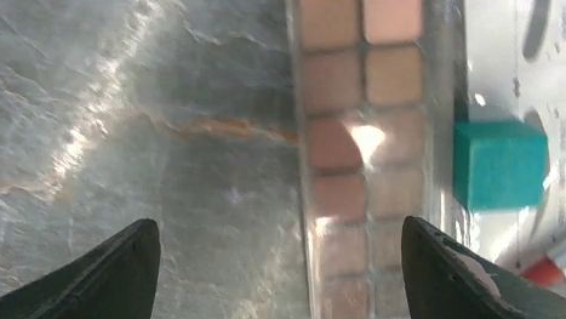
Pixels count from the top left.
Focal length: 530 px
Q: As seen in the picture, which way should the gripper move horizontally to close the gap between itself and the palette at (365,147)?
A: right
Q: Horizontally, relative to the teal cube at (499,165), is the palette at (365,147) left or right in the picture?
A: left
